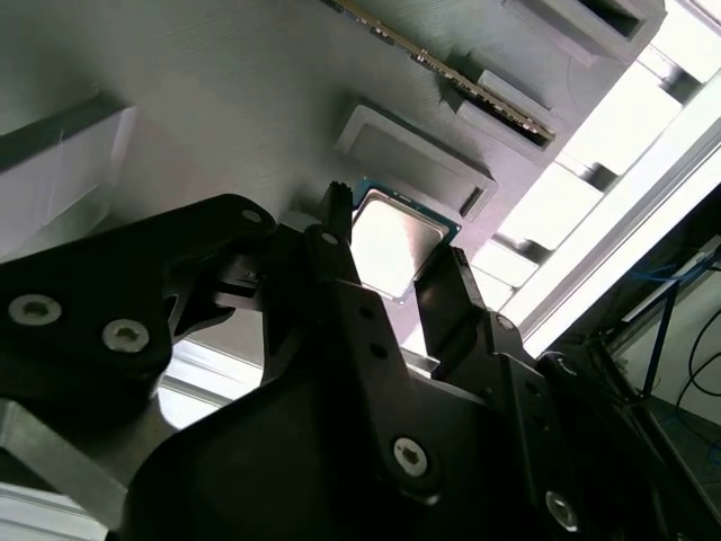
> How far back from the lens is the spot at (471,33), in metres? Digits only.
0.143
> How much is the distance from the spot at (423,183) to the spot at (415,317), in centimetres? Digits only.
7.1
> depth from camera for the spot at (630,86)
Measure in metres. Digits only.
0.158
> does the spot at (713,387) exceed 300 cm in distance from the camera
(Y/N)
N
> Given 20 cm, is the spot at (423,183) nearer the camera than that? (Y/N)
Y
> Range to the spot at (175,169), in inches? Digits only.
6.6
